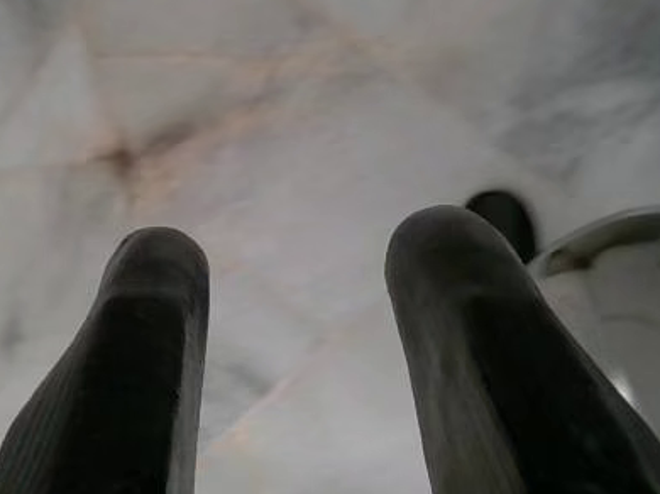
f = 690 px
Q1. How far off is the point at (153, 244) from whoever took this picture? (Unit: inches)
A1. 3.6 in.

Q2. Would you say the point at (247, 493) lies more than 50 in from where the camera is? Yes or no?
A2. No.

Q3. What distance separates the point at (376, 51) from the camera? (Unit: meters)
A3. 0.596 m.

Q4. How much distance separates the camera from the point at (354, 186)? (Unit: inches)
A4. 24.0 in.

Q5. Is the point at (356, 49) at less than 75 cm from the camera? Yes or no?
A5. Yes.

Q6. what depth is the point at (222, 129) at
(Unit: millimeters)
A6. 614 mm.

